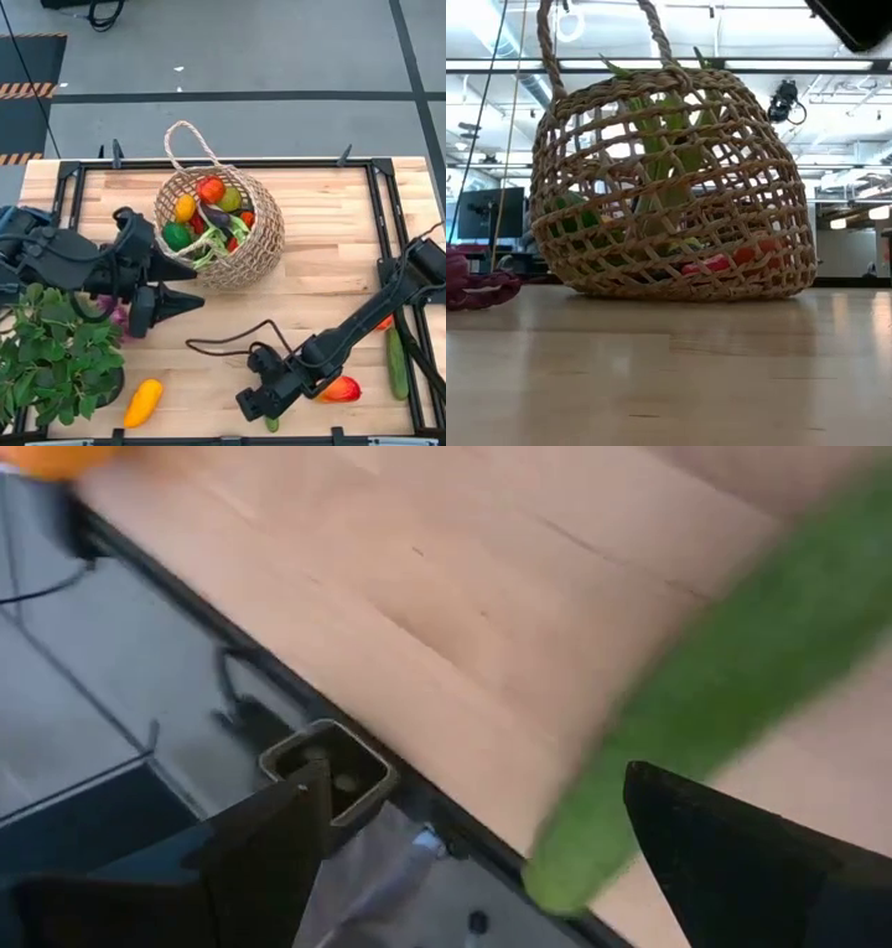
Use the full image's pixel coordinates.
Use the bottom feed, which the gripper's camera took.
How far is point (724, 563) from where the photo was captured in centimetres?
12.6

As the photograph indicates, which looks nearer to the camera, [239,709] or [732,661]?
[732,661]

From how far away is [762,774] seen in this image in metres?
0.14

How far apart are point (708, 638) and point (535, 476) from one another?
0.236 feet

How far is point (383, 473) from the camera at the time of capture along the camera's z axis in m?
0.17

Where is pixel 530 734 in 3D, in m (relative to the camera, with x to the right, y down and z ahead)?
(0.032, 0.014, 0.174)

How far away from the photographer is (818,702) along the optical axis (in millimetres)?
126

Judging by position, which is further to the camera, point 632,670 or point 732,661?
point 632,670

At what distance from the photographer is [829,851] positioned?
6.4cm

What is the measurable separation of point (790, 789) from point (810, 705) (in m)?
0.03

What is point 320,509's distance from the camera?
189 millimetres

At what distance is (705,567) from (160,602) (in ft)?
0.92

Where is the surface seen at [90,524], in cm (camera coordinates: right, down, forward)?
(-22.4, -10.8, 28.1)

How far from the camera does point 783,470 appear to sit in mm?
114

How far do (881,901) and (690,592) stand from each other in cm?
10.0

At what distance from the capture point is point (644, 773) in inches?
3.94

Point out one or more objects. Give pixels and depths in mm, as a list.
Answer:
- cucumber [727,684]: 124 mm

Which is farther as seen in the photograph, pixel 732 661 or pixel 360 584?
pixel 360 584
